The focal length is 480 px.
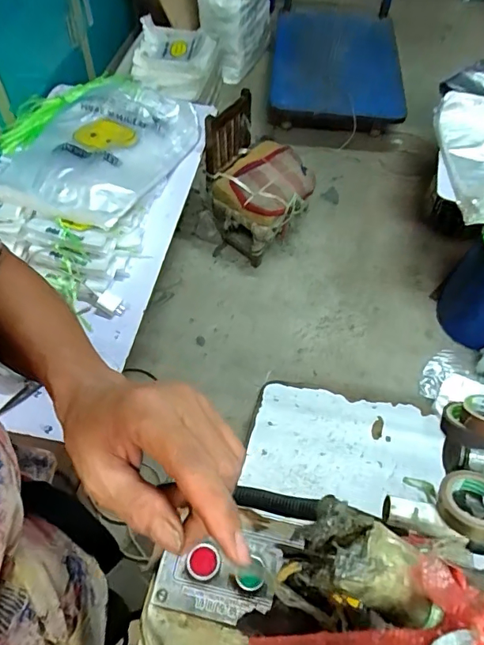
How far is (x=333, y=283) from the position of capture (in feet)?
5.713

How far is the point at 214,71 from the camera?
2.472 meters

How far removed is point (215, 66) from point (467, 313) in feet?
5.857

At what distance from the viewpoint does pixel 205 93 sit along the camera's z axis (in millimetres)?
2461

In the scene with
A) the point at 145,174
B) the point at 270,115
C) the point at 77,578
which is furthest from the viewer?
the point at 270,115

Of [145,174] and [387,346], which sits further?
[387,346]

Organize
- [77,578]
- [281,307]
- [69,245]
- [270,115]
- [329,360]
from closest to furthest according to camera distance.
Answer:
[77,578]
[69,245]
[329,360]
[281,307]
[270,115]

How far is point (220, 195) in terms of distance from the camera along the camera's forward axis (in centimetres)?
156.2

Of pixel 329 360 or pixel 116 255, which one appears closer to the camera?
pixel 116 255

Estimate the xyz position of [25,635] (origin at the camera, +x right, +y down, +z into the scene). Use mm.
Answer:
(-151, 219, 333)

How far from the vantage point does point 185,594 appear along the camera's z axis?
41.0 cm

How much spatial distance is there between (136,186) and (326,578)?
1.256 meters

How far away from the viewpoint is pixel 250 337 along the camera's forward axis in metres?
1.591

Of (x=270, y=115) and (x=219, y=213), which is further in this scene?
(x=270, y=115)

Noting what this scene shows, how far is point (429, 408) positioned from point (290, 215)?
755 millimetres

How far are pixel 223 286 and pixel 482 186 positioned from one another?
2.885 ft

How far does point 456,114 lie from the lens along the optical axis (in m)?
1.466

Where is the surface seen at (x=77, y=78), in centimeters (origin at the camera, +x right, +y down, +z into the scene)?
(-71.2, -105.9, 206.8)

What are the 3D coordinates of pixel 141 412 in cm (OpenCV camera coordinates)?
(-4.8, 4.3, 23.0)

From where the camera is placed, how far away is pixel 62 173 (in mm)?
1332

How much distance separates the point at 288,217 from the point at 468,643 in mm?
1459

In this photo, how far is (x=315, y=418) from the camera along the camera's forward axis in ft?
4.714

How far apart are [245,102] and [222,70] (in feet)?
3.530
